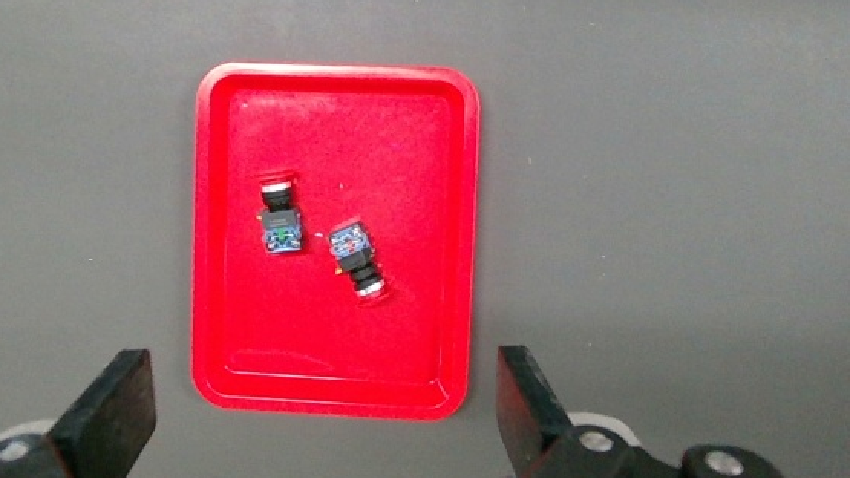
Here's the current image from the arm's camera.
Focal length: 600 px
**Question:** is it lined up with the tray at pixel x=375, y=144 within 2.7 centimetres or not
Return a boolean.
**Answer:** false

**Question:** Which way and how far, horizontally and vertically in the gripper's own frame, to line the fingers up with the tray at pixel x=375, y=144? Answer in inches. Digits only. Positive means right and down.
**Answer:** 0.8, -1.7

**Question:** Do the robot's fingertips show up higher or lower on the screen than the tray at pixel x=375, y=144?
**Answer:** lower

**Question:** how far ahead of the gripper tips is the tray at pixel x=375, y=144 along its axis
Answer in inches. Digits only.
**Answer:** 16.6

